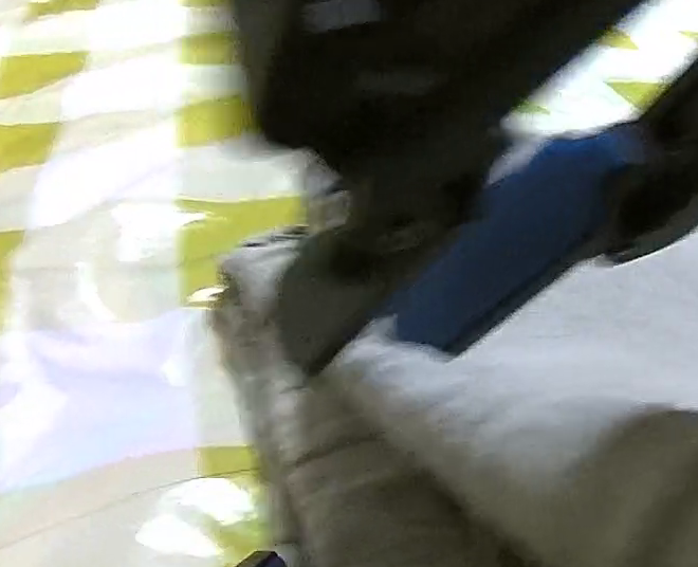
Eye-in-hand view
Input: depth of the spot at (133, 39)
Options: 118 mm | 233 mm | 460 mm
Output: 460 mm
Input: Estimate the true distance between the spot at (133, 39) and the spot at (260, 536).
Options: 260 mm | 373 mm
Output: 373 mm
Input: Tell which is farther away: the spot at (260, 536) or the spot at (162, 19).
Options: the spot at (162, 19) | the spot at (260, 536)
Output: the spot at (162, 19)
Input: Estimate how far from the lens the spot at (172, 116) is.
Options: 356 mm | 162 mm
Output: 356 mm
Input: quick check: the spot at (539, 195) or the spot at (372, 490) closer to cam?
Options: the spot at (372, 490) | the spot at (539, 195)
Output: the spot at (539, 195)
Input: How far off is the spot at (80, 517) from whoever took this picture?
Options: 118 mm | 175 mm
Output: 175 mm
